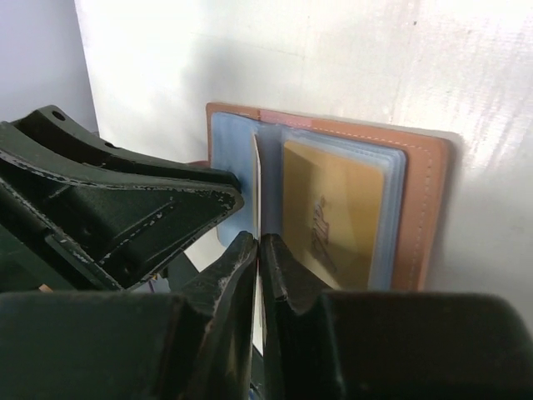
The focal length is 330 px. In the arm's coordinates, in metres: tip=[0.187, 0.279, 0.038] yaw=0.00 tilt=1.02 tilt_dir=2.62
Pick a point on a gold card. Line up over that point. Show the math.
Gold card: pixel (331, 192)
Spot straight below the gripper: (293, 225)
Error right in the picture ≈ 0.022 m
Error up in the picture ≈ 0.026 m
Picture right, in the arm's axes = (cos(yaw), sin(yaw)) = (cos(0.00), sin(0.00)) = (1.000, 0.000)
Picture up, in the arm's axes = (-sin(yaw), cos(yaw)) = (0.000, 1.000)
Move = error right × picture right + error up × picture up = 0.022 × (1.000, 0.000) + 0.026 × (0.000, 1.000) = (0.022, 0.026) m
Goal = tip + move = (0.187, 0.279) + (0.022, 0.026) = (0.209, 0.305) m
Distance to move = √(0.022² + 0.026²) = 0.034 m
Lined up before moving (within 0.02 m)? 0.034 ≥ 0.02, so no
